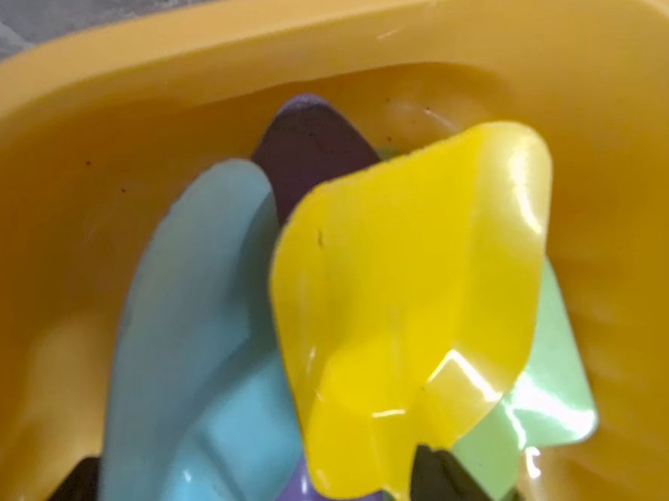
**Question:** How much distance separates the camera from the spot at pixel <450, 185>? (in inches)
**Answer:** 4.2 in

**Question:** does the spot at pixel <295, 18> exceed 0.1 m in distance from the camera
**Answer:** no

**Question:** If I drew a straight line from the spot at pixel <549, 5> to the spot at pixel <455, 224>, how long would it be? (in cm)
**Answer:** 4.2 cm

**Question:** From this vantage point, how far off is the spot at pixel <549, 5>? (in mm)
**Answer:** 92 mm

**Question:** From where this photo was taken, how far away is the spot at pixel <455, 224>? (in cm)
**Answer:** 11.0 cm

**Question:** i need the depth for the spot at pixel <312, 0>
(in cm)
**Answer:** 7.1 cm

